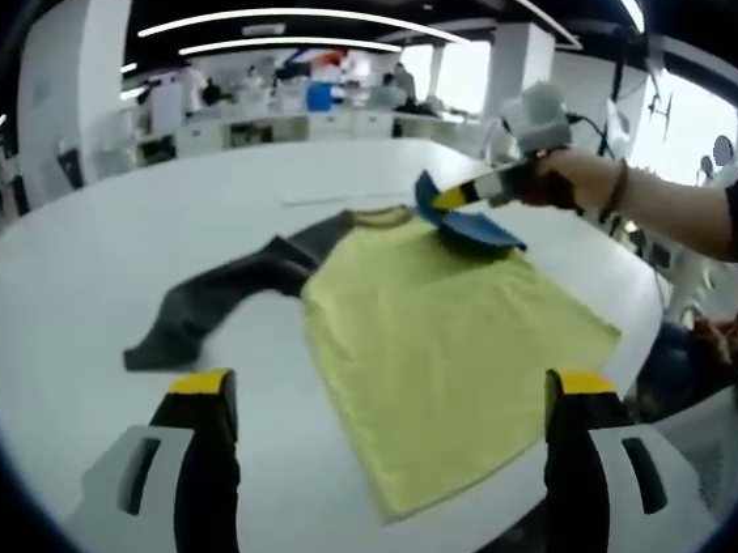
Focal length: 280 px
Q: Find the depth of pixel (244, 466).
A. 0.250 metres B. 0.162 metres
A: B.
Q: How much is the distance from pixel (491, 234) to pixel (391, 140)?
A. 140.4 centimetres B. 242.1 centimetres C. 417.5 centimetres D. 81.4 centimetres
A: D.
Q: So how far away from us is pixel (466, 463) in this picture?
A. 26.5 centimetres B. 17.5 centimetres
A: B.
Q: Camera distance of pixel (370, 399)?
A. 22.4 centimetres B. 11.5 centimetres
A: A.
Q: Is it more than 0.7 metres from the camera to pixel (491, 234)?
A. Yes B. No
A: B.
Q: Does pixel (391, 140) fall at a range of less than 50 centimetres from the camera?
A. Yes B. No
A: B.
